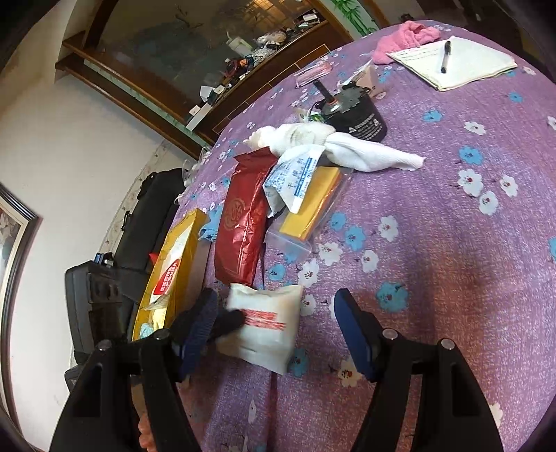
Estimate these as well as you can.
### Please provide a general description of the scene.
The photo shows a table covered with a floral-patterned cloth, on which various packets, pieces of fabric and other household items have been placed. Black gripper fingers extend into view from the lower edge, near a pale packet. A dark chair and a yellow box are visible on the left, and wooden furniture stands in the background.

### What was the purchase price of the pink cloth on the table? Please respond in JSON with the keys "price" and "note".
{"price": null, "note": "The price of the pink cloth cannot be determined from the photo."}

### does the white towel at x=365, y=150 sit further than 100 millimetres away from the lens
yep

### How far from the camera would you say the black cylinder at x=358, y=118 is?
It's roughly 177 millimetres from the lens.

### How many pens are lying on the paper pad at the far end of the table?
One pen.

